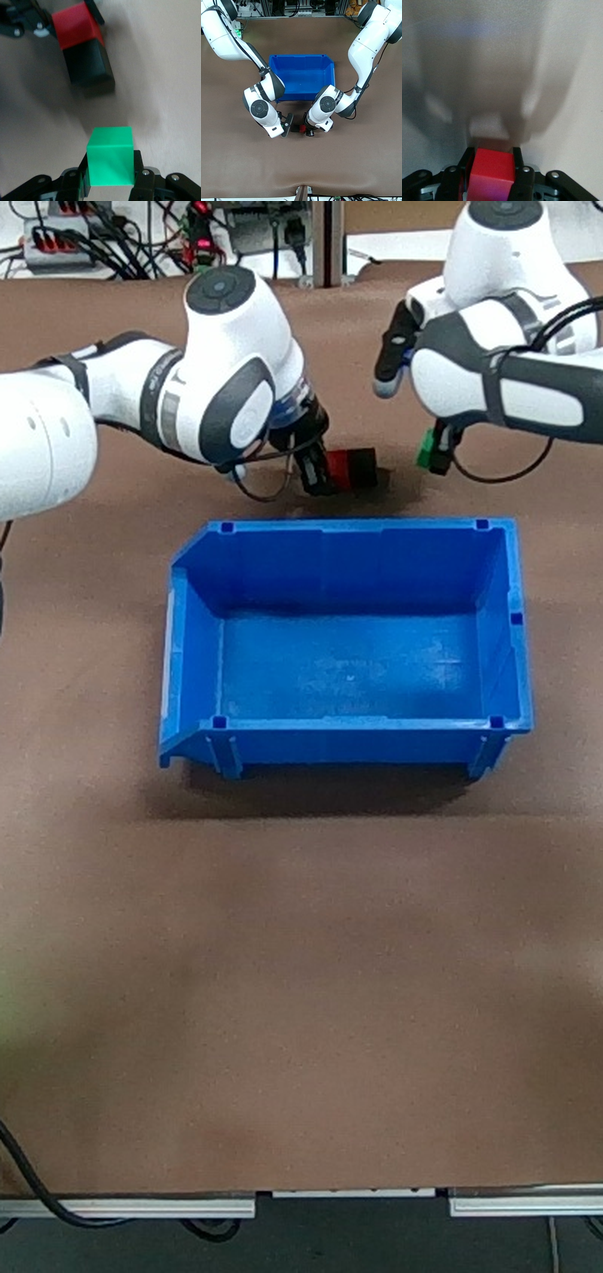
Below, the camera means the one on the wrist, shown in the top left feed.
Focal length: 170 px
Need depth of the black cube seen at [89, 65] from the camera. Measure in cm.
around 15.4cm

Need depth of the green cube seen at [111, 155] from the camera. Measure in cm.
around 12.3cm

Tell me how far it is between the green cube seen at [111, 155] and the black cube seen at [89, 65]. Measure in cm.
around 8.2cm

